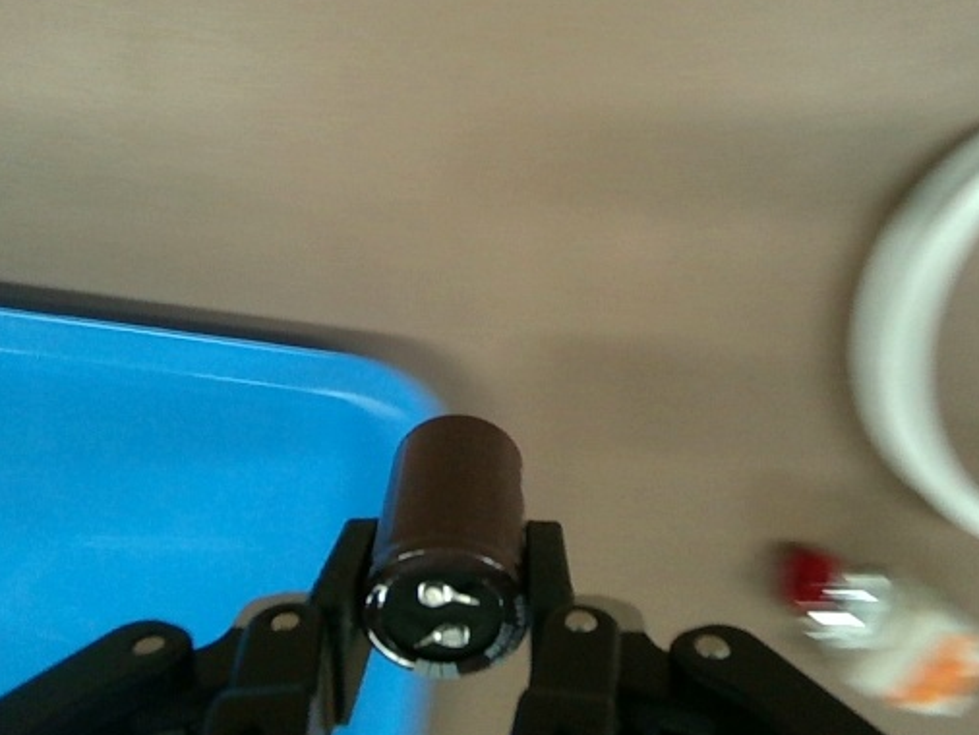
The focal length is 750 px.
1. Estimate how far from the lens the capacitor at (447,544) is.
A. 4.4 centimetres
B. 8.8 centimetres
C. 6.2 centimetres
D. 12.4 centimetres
D
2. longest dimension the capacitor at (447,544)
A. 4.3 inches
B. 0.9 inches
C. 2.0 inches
C
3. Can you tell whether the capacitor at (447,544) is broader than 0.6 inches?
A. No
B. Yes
B
